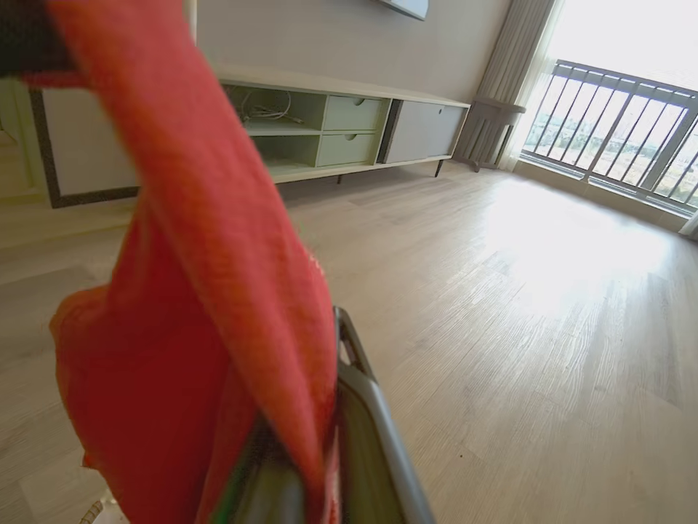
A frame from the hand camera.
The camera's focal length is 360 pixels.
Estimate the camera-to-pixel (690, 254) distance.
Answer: About 2.38 m from the camera.
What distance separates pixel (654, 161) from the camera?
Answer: It's 3.13 m away.
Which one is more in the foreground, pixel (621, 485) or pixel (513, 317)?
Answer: pixel (621, 485)
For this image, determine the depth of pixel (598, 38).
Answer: About 3.18 m.
